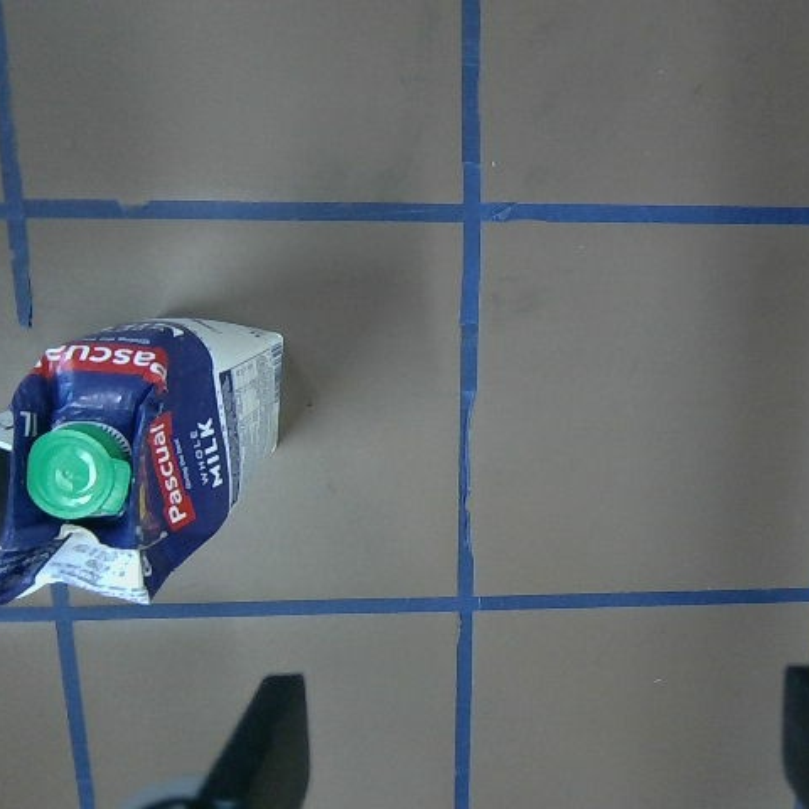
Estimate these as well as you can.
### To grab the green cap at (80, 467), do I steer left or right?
Left

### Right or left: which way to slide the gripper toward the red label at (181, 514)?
Left

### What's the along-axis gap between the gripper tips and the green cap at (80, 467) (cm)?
10.5cm

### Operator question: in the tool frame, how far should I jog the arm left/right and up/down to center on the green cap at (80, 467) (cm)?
14.7cm left / 2.8cm up

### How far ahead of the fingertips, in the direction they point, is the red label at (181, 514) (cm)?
14.8cm

